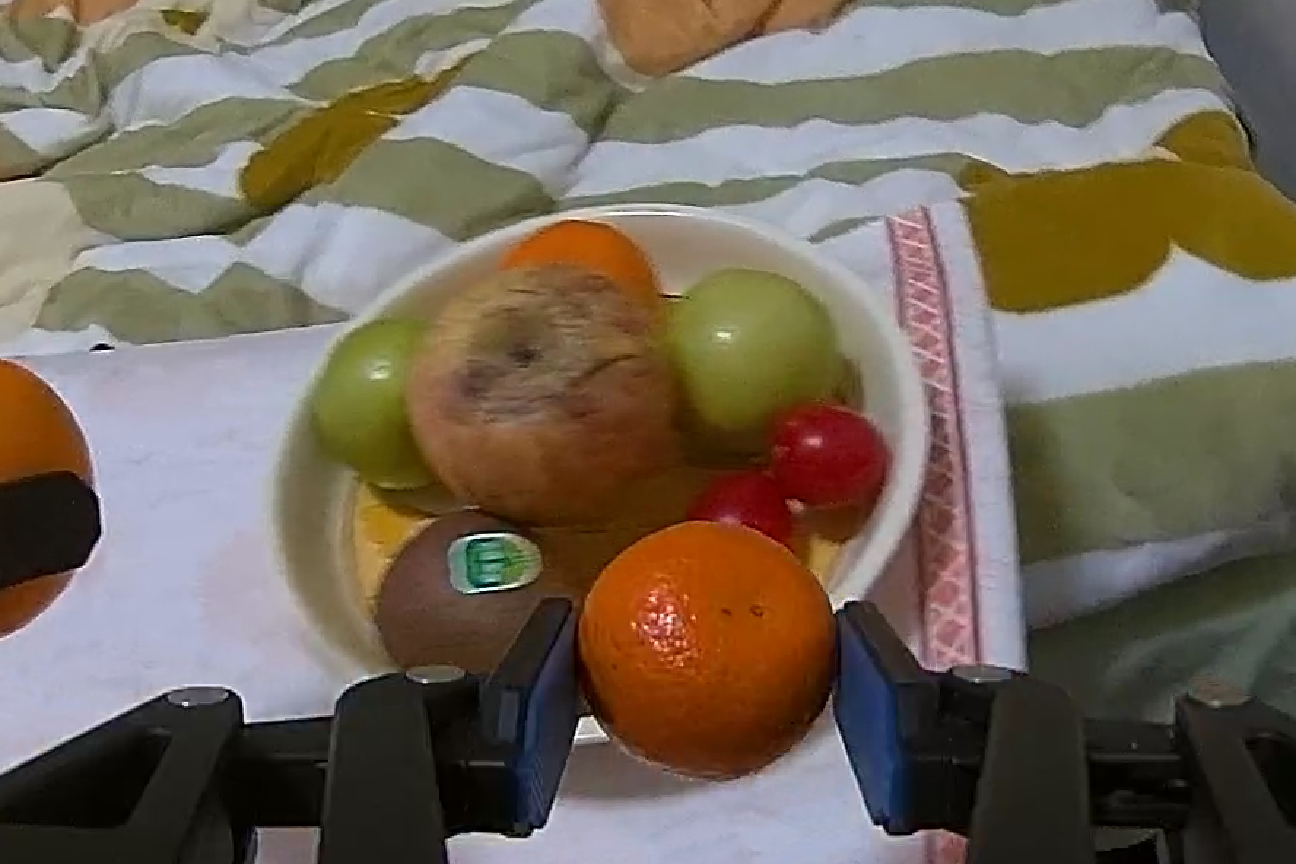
Wider than 4.8 centimeters? I mean the smaller mandarin near 708,647. Yes or no?
No.

Tell me the distance from the viewpoint to the bowl near 891,377. Round it. Use a full sentence.
In this image, the depth of the bowl near 891,377 is roughly 32 centimeters.

Looking at this photo, is the cloth near 205,435 or the smaller mandarin near 708,647 farther from where the picture was taken? Use a full sentence.
Of the cloth near 205,435 and the smaller mandarin near 708,647, the one farther from the camera is the cloth.

